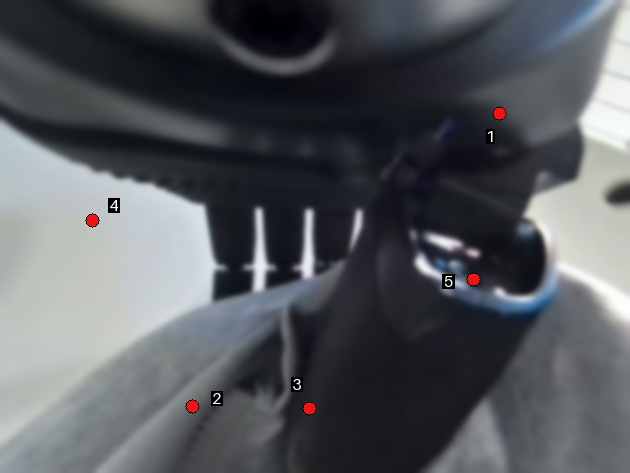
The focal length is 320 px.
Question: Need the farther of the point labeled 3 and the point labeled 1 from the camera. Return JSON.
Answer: {"result": "point labeled 3"}

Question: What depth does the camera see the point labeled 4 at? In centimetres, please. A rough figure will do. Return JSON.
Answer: {"result_cm": 17}

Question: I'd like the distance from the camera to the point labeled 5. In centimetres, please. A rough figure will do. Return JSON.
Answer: {"result_cm": 6}

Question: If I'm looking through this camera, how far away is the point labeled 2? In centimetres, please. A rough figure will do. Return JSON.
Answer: {"result_cm": 8}

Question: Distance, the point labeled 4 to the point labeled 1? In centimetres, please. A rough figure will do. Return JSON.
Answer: {"result_cm": 19}

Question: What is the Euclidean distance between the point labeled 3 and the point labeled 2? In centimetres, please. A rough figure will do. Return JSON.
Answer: {"result_cm": 3}

